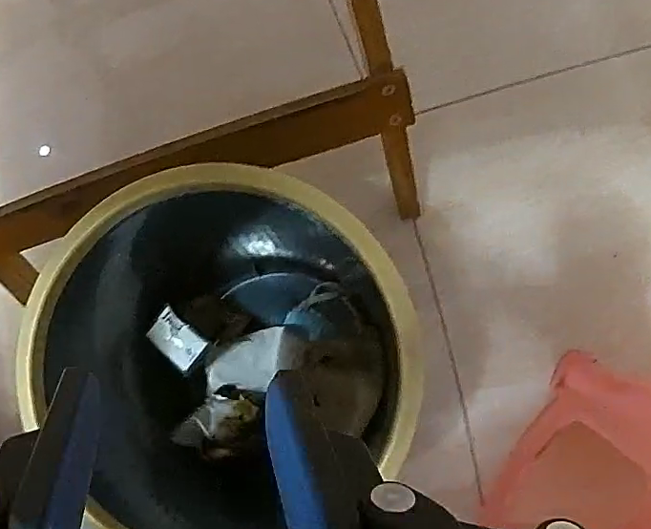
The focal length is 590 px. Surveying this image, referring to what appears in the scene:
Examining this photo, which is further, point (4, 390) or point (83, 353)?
point (4, 390)

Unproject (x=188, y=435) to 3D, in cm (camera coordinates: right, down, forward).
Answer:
(-11.8, 15.5, 49.7)

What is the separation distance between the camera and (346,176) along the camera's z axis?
0.642 metres

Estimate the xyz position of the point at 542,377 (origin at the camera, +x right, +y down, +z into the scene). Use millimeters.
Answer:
(240, 120, 593)

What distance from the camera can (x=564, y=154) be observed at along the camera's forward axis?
0.622 m

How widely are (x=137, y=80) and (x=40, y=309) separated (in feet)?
1.393

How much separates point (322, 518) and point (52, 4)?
0.863 m

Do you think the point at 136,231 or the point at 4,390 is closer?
the point at 136,231

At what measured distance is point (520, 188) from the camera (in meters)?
0.623

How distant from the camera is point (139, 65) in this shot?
704mm

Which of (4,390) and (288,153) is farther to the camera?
(4,390)

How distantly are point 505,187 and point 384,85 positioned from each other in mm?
238

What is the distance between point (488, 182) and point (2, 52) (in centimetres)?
69.9

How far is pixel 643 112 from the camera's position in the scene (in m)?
0.617

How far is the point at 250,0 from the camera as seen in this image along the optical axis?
699 mm

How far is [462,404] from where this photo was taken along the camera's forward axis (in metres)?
0.601

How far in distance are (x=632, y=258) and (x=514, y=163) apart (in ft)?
0.578

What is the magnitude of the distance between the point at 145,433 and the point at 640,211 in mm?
576

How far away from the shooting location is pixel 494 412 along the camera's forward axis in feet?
1.950

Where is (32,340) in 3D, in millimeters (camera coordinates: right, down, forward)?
(-205, 57, 374)

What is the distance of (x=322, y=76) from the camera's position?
2.228 ft
